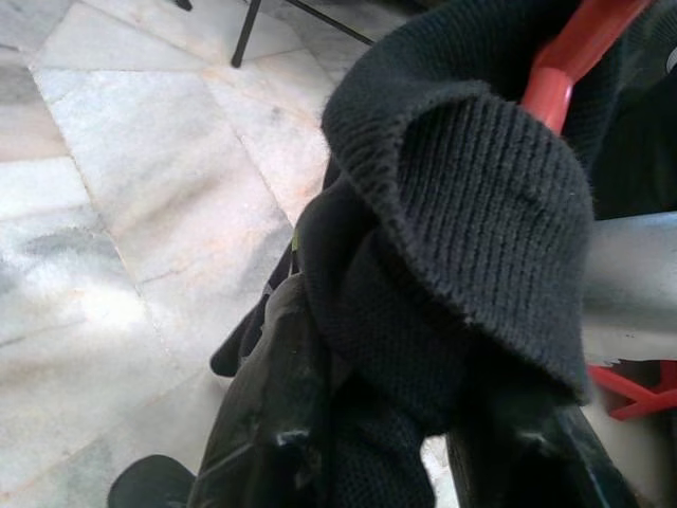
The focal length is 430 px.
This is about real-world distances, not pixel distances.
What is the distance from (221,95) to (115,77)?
22.0cm

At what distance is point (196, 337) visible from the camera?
0.735 metres

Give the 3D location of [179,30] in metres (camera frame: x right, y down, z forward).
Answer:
(-0.394, -0.540, 1.020)

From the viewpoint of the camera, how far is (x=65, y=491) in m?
0.594

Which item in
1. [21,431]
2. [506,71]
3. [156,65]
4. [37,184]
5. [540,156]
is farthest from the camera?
[156,65]

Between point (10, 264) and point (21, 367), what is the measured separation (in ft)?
0.575

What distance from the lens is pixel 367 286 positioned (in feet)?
0.197

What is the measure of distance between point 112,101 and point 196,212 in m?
0.310

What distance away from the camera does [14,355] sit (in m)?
0.638

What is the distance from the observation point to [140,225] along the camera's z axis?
0.790 m

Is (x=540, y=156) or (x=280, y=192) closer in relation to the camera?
(x=540, y=156)

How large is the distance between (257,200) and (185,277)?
22.2cm

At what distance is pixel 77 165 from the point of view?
0.806 metres

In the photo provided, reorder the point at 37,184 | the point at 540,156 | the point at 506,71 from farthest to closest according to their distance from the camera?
the point at 37,184
the point at 506,71
the point at 540,156

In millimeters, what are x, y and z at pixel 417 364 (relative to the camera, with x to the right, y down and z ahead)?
(10, 15, 59)

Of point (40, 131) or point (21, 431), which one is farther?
point (40, 131)

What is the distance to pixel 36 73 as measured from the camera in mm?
866

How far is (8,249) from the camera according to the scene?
27.66 inches

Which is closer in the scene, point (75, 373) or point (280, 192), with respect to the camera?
point (75, 373)

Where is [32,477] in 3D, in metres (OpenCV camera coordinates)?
(-0.427, 0.304, 0.586)

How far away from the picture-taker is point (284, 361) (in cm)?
5.9

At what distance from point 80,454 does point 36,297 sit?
255mm

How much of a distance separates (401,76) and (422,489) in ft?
0.196
